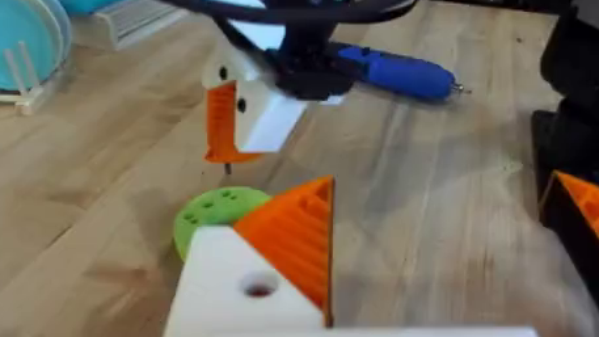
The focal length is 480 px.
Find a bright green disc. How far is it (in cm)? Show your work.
Pixel: (220, 205)
Opposite edges: (174, 239), (247, 188)
Apparent span = √((247 − 174)² + (239 − 188)²) = 89 px
Physical span ≈ 7.4 cm
Depth = focal length × physical span ÷ apparent span = 480 × 7.4 ÷ 89 = 39.9 cm
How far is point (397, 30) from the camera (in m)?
0.775
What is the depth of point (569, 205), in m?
0.178
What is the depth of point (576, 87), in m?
0.411
